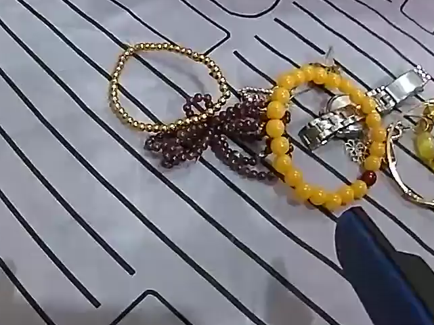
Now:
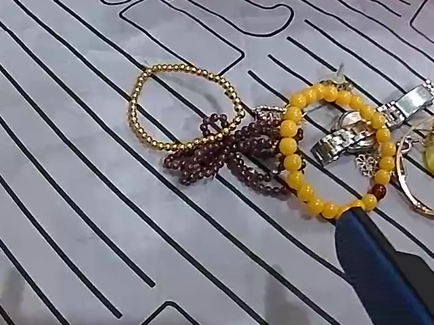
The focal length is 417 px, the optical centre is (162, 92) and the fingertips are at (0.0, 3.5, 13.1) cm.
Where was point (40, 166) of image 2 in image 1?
[18, 149]
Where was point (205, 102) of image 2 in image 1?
[189, 82]
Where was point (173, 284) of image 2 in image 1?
[154, 271]
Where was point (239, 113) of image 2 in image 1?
[224, 93]
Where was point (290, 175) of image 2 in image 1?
[277, 159]
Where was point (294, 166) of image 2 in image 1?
[282, 150]
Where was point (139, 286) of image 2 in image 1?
[118, 273]
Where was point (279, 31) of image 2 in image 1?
[266, 12]
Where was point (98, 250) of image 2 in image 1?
[77, 236]
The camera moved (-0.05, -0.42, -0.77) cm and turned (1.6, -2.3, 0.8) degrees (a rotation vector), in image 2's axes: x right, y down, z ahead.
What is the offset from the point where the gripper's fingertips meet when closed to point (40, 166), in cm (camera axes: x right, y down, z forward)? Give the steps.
Match in image 1: (18, 149)
Lens distortion: small
Without the rotation = (18, 149) rotated by (-1.6, 2.3, -0.8) degrees = (37, 162)
Shift in y = 162 - 166 = -4 px, too small to triangulate
Depth by eye ~ 19.1 cm
Right of the camera ~ -5.8 cm
Down from the camera ~ 3.6 cm
From the fingertips = (right, down, depth) - fingertips = (-5.8, 3.6, 19.1) - (0.0, 3.5, 13.1) = (-5.8, 0.1, 6.0) cm
Between the fingers? no
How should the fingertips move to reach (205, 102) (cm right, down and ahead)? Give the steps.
Match in image 1: (189, 82)
Lens distortion: small
Without the rotation = (189, 82) rotated by (-1.6, 2.3, -0.8) degrees = (206, 93)
Shift in y = 93 - 102 = -9 px, too small to triangulate
Depth by eye ~ 21.0 cm
Right of the camera = (x - centre x) * depth / focal length = (205 - 162) * 21.0 / 417 = 2.2 cm
Down from the camera = (y - centre y) * depth / focal length = (102 - 92) * 21.0 / 417 = 0.5 cm
From the fingertips = (right, down, depth) - fingertips = (2.2, 0.5, 21.0) - (0.0, 3.5, 13.1) = (2.2, -3.0, 7.9) cm
Between the fingers? no
